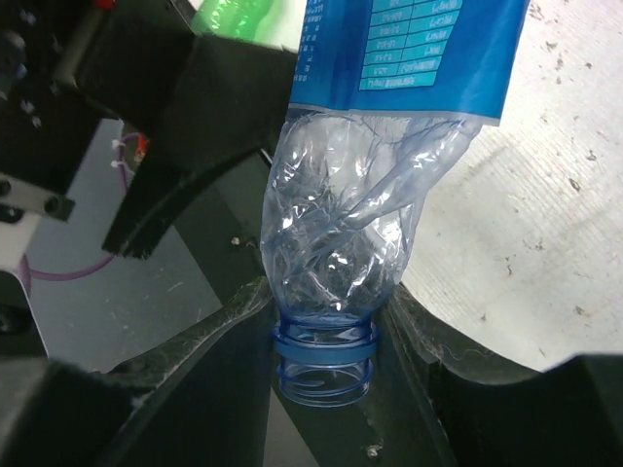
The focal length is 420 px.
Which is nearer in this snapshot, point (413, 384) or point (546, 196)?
point (413, 384)

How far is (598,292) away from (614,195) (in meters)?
0.074

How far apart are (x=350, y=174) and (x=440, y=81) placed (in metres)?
0.031

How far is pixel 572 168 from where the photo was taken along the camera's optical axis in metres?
0.313

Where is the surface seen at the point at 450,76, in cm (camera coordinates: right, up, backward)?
(3.2, 3.6, -9.4)

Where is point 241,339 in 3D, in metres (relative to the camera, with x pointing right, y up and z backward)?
(-0.015, -0.023, -0.093)

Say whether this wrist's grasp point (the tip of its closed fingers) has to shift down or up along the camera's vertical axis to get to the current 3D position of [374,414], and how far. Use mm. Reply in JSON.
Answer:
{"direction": "down", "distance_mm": 144}

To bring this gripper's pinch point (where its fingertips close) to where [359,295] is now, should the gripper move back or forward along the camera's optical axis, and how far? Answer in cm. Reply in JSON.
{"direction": "back", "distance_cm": 3.9}

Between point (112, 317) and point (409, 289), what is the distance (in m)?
0.371

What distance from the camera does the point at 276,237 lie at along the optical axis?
0.114 metres

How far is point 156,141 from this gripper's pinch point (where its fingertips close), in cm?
9.1

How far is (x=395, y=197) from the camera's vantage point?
0.351ft

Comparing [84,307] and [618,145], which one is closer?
[618,145]

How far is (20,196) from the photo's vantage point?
0.461ft

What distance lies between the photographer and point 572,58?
0.316 m

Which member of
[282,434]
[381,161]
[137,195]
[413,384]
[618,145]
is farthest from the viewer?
[282,434]

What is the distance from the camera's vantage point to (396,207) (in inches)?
4.27

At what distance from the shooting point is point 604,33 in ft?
1.005

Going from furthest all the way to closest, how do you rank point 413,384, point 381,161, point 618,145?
point 618,145 > point 381,161 > point 413,384

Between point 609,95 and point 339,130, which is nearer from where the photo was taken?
point 339,130

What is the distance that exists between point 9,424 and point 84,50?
0.139 meters

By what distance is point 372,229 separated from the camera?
10.9 centimetres

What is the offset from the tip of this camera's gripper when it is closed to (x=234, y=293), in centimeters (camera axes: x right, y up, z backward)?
(-8.5, -4.5, -29.8)

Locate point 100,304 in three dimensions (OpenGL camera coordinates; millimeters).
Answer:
(-263, -88, -540)

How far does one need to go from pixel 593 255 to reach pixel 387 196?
0.907ft

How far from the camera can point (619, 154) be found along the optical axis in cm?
29.9

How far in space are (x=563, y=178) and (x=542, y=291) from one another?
3.51 inches
